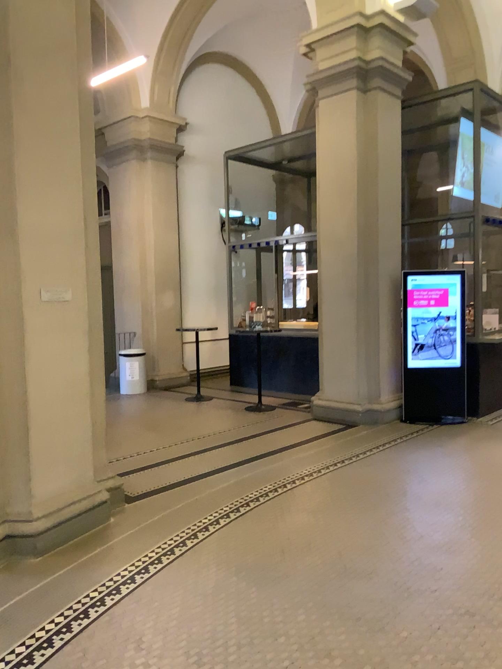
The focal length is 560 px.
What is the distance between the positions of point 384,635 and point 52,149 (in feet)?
10.9

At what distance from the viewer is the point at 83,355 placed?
3.72 metres

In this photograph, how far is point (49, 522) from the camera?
343cm

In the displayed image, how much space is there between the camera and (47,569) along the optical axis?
315 cm

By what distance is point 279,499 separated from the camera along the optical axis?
4188mm

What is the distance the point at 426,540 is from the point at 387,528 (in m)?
0.28

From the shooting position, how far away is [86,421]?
378 cm

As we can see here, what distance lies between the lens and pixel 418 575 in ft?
9.88

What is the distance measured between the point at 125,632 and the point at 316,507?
180 cm

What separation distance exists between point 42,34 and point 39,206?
1.07 m

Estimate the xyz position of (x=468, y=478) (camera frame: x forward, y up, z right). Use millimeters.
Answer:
(4559, -1239, 1787)

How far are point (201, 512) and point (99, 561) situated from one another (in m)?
0.90

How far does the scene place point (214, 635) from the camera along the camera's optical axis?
8.22ft

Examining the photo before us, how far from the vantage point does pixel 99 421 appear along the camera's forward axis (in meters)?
3.89

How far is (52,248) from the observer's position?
3555 mm

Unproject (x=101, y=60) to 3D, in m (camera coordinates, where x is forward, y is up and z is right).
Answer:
(4.07, 1.96, -1.08)

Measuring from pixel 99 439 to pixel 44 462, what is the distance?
1.60ft

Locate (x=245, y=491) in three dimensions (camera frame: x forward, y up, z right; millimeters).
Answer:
(4375, -1292, -33)
